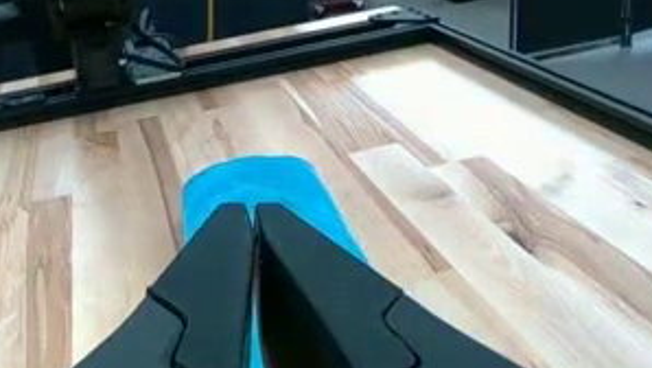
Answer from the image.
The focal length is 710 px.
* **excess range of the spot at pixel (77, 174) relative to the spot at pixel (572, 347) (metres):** 0.222
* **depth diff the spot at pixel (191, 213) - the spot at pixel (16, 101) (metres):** -0.258
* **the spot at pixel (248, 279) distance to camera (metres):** 0.079
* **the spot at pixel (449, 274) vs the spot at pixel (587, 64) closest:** spot at pixel (449, 274)
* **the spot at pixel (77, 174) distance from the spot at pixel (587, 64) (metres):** 3.117
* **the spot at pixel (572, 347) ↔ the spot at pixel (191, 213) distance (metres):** 0.225
